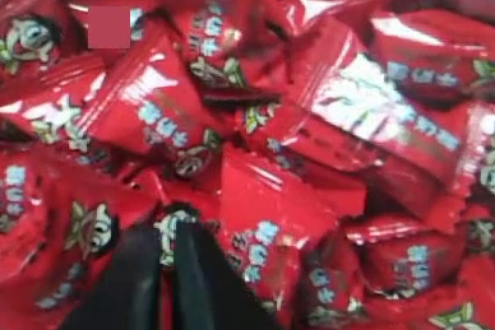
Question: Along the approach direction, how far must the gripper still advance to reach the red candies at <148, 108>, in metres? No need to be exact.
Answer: 0.04 metres more.

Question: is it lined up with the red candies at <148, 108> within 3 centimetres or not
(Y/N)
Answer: Y

